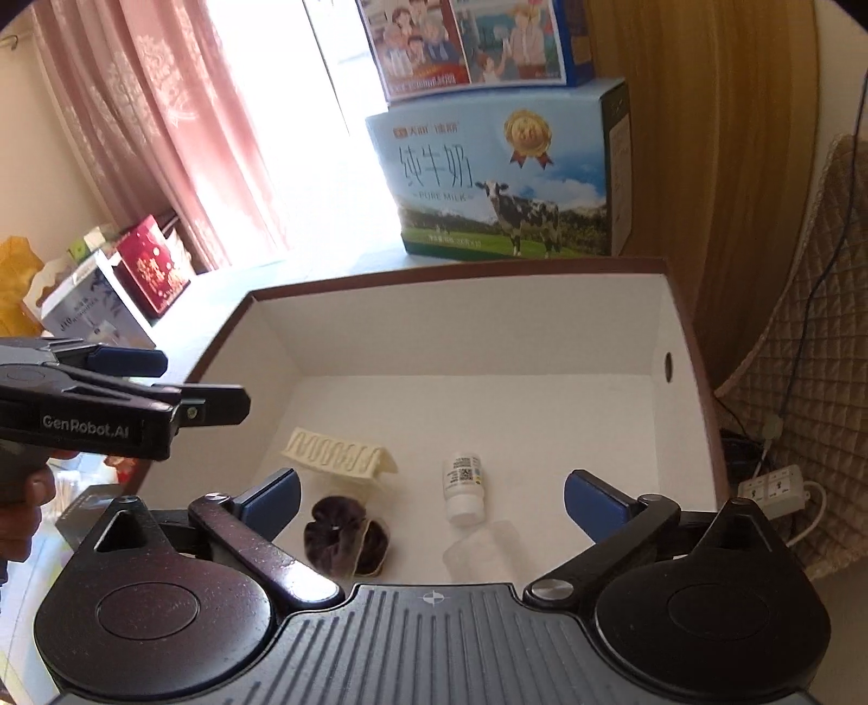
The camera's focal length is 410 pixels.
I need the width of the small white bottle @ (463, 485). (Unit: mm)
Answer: 27 mm
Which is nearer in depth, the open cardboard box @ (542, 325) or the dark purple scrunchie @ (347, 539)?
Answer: The dark purple scrunchie
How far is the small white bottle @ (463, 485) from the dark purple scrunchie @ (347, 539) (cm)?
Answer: 8.6 cm
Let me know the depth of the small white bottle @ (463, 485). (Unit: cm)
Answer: 26.9 cm
